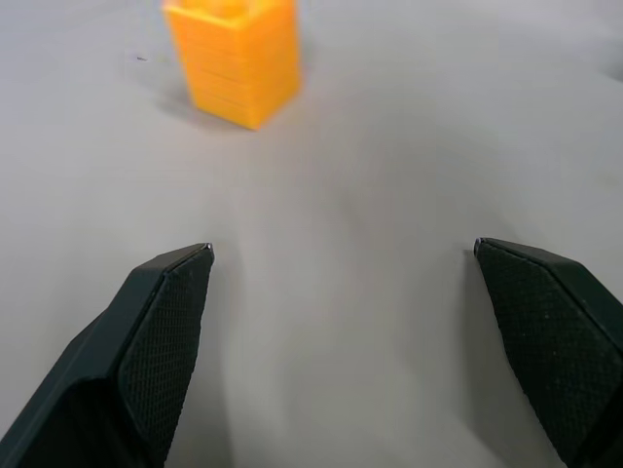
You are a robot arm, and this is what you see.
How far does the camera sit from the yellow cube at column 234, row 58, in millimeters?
~117 millimeters.
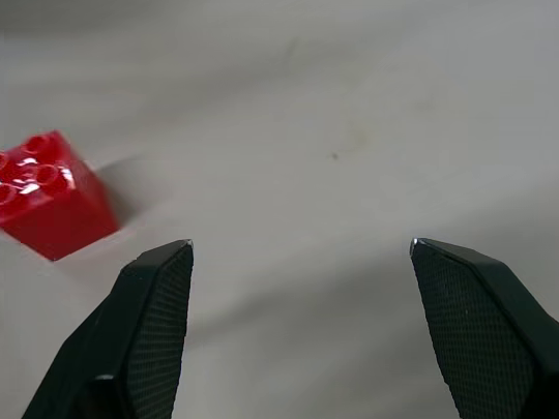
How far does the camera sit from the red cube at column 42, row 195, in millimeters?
~142 millimeters.
